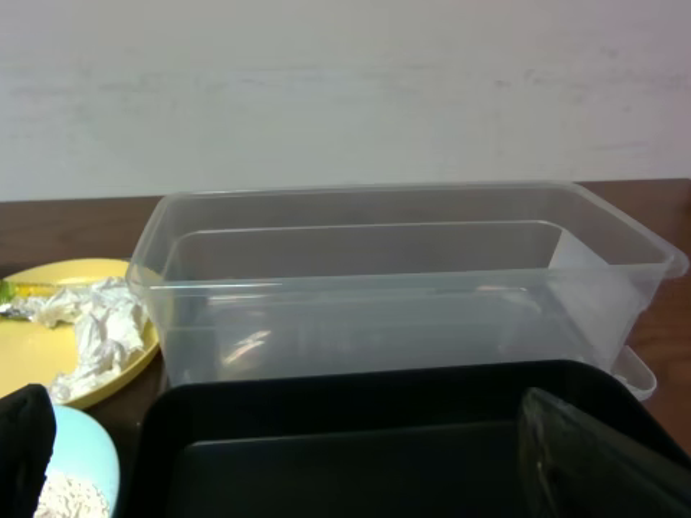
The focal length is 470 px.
Moving straight along its axis, the tool tip reaches the level of the black tray located at [383, 443] after 13.4 centimeters.
The left-right offset of the black tray located at [383, 443] with respect to the end effector is 6.2 centimeters right.
In this camera frame, the fingers aim at the black tray located at [383, 443] once they move down.
